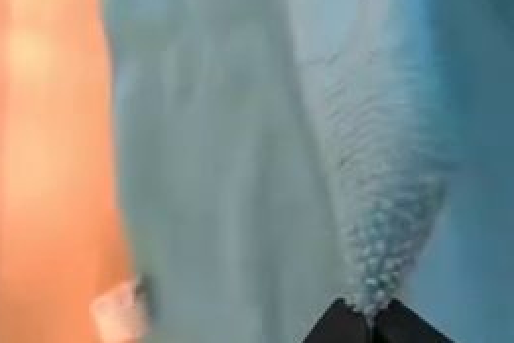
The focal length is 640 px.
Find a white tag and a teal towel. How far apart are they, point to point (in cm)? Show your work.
White tag: at (117, 308), depth: about 28.0 cm
Teal towel: at (461, 125), depth: about 16.7 cm
Gap in the image plane: about 13.8 cm
Depth gap = 28.0 - 16.7 = 11.3 cm
Total distance = sqrt(gap in the image plane^2 + depth gap^2) = sqrt(13.8^2 + 11.3^2) = 17.8 cm
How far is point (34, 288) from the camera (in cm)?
32.6
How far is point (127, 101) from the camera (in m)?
0.262
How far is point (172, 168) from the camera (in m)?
0.248
